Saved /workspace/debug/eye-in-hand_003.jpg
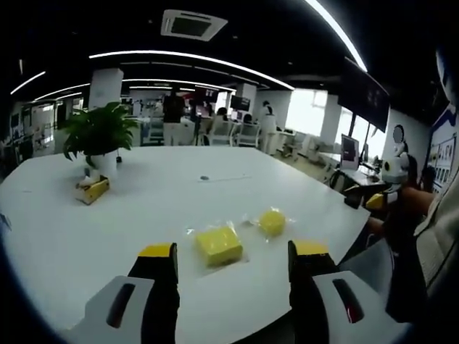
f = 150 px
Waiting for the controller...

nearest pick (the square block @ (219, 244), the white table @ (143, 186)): the square block
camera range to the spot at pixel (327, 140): 4.242 m
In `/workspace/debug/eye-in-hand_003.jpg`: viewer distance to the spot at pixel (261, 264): 0.305 m
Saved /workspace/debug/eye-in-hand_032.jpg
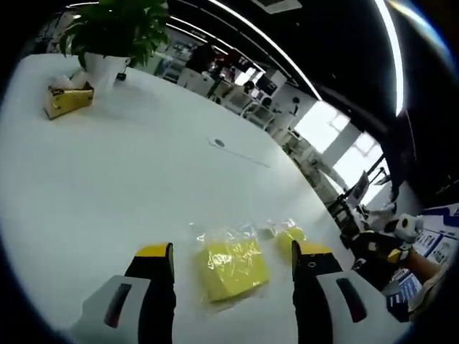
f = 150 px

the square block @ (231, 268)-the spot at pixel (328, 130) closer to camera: the square block @ (231, 268)
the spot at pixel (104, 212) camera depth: 0.145 m
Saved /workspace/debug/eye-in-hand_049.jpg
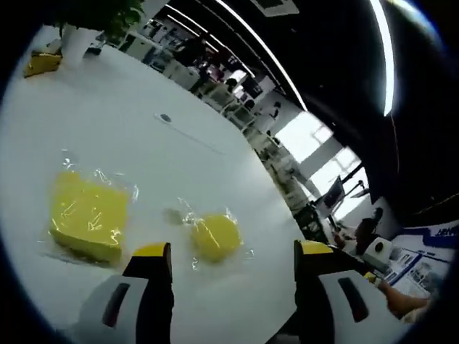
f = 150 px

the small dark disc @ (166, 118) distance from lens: 0.433 m
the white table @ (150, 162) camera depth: 0.270 m
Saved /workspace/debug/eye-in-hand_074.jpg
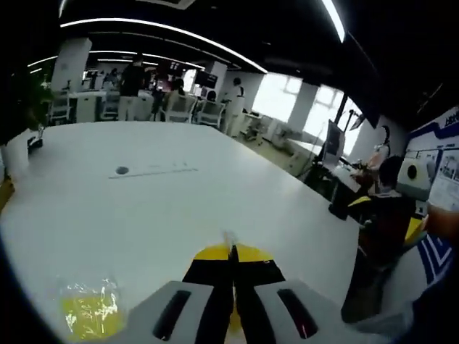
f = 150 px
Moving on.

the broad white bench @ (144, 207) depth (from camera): 0.286 m
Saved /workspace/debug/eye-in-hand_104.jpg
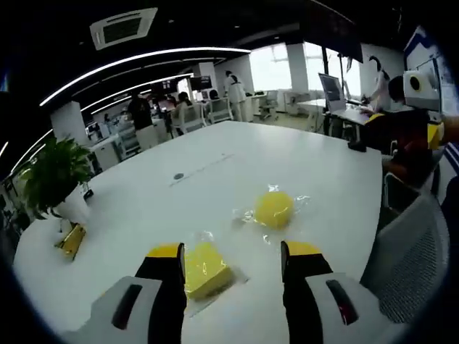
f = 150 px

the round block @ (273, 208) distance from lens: 0.289 m
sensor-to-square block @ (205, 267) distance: 0.198 m
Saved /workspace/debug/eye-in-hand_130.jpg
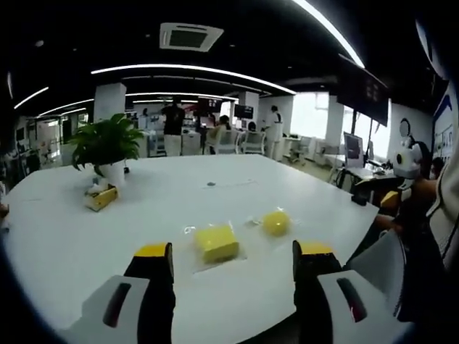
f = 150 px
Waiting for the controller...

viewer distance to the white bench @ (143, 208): 0.457 m
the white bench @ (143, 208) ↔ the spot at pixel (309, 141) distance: 5.125 m
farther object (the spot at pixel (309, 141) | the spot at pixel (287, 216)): the spot at pixel (309, 141)
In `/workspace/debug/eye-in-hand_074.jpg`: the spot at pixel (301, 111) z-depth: 4.300 m
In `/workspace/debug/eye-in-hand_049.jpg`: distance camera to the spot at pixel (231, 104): 2.883 m
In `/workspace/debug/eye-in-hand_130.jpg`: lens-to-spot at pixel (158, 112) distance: 5.505 m
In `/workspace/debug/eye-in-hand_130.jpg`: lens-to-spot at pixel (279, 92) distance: 5.700 m
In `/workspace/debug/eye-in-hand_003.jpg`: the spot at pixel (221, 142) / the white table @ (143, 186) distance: 2.512 m
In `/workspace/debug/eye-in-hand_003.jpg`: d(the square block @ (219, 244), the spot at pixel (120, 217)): 0.303 m
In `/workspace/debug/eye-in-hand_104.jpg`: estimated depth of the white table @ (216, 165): 0.577 m
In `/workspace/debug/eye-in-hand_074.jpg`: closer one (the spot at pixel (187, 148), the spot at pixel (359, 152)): the spot at pixel (187, 148)
